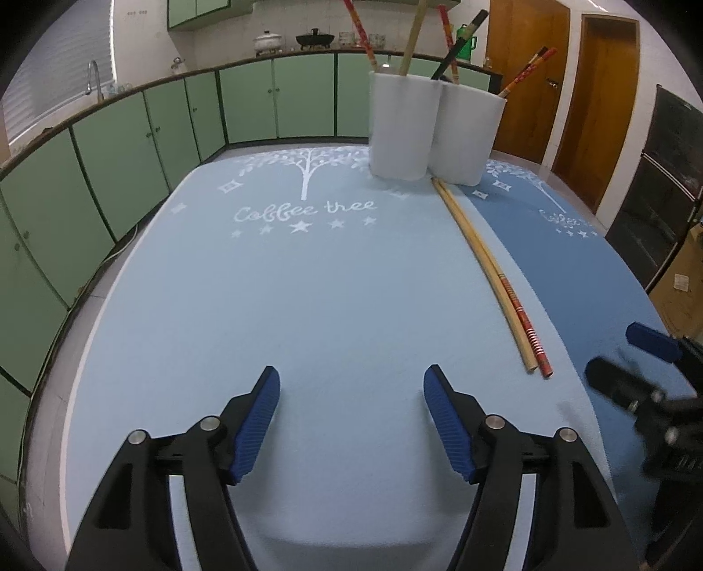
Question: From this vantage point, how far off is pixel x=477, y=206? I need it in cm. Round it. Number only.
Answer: 25

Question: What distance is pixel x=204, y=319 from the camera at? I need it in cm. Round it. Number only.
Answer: 15

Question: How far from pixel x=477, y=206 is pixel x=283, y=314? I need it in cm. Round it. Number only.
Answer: 23

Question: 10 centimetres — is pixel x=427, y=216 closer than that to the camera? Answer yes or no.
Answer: No.

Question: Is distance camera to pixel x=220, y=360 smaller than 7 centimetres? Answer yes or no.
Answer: No.

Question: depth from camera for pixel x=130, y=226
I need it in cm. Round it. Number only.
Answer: 102

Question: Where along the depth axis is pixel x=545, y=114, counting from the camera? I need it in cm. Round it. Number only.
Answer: 168

